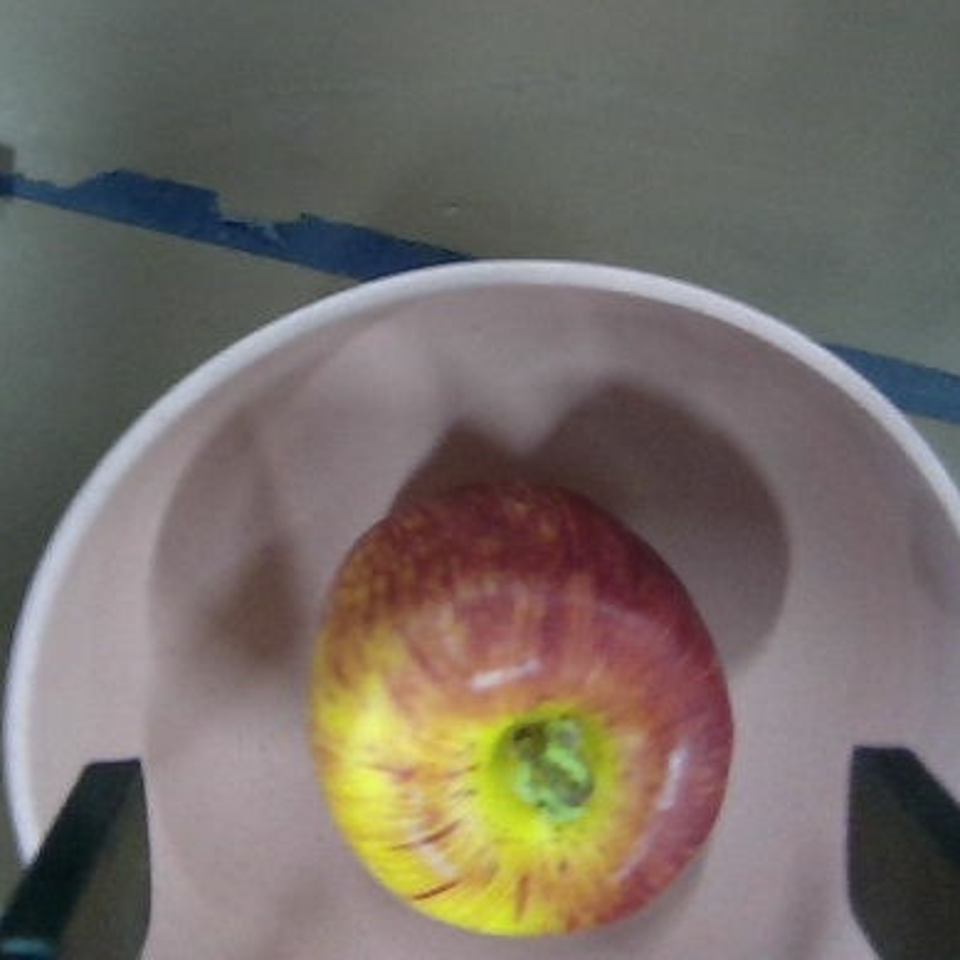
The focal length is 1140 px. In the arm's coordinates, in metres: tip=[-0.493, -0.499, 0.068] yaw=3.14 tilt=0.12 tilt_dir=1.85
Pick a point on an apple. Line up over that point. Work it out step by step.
Apple: at (521, 741)
Spot straight below the gripper: (479, 737)
Offset right in the picture ≈ 0.007 m
Offset up in the picture ≈ -0.002 m
Picture right, in the arm's axes = (cos(yaw), sin(yaw)) = (cos(3.14), sin(3.14)) = (-1.000, 0.002)
Picture up, in the arm's axes = (-sin(yaw), cos(yaw)) = (-0.002, -1.000)
Move = offset right * picture right + offset up * picture up = 0.007 * (-1.000, 0.002) + (-0.002) * (-0.002, -1.000) = (-0.007, 0.002) m
Goal = tip + move = (-0.493, -0.499) + (-0.007, 0.002) = (-0.500, -0.497) m
Distance to move = sqrt((-0.007)^2 + 0.002^2) = 0.007 m
Lined up before moving (within 0.02 m)? 0.007 < 0.02, so yes
